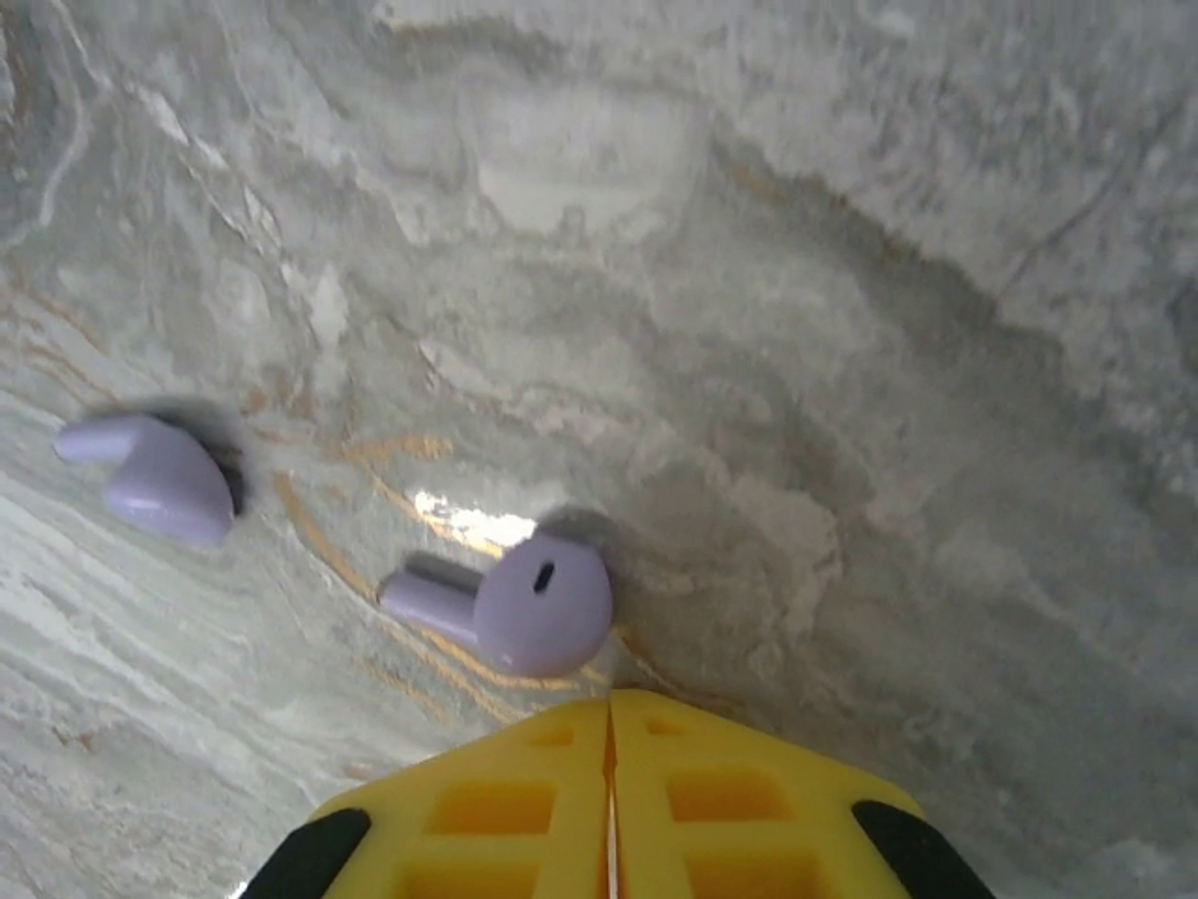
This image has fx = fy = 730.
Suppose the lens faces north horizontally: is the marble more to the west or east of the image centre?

East.

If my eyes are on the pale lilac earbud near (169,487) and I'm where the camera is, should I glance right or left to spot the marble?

Right.

